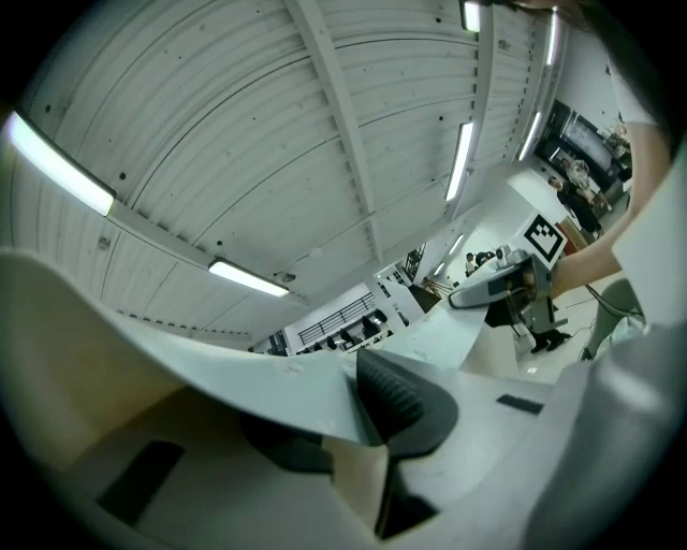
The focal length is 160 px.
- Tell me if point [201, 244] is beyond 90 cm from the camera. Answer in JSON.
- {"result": true}
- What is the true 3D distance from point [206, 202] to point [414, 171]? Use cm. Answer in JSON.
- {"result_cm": 251}
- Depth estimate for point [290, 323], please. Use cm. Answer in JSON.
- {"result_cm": 385}
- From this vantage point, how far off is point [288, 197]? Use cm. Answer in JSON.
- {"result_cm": 153}
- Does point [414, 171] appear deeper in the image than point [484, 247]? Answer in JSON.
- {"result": false}
